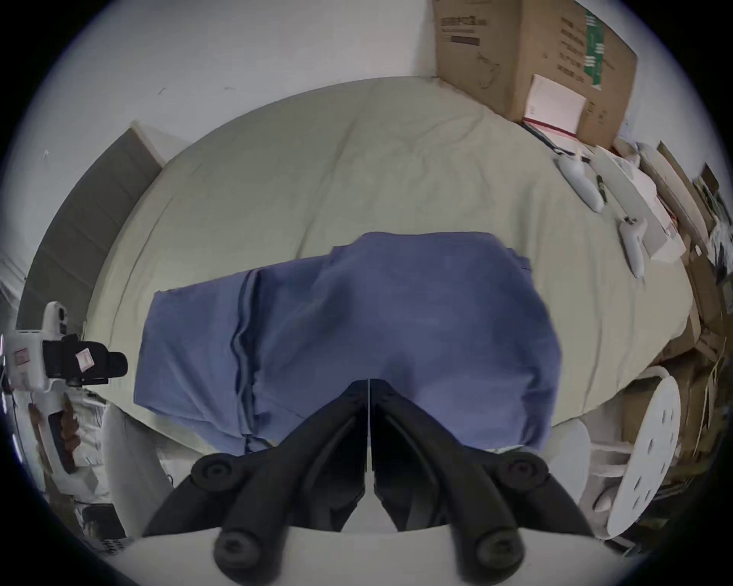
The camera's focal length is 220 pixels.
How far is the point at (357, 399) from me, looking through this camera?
82 mm
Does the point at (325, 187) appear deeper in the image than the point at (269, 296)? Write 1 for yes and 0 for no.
1
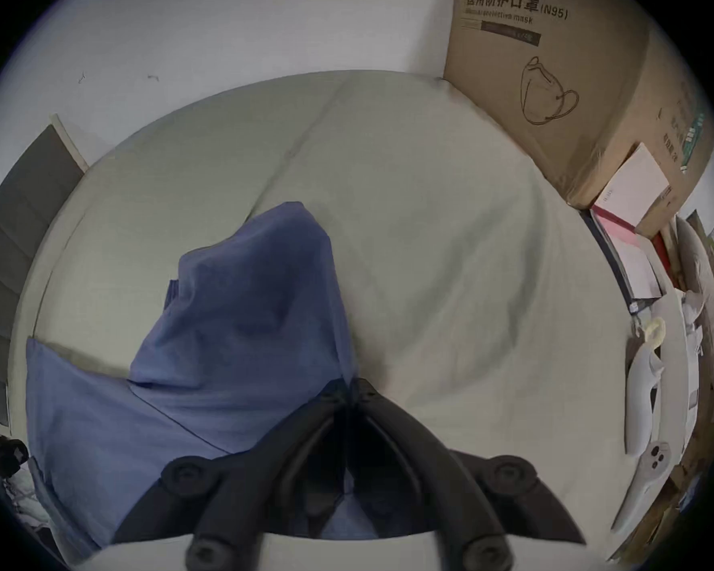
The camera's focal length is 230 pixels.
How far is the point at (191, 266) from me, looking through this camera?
151 mm
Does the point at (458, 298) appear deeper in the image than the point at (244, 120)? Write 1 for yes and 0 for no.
0
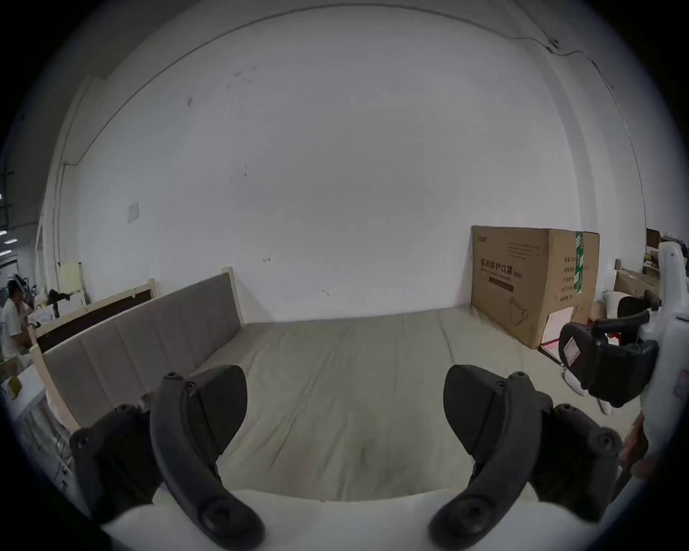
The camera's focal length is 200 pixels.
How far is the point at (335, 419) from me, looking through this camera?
480 mm
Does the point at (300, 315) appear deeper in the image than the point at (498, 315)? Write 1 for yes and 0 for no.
1
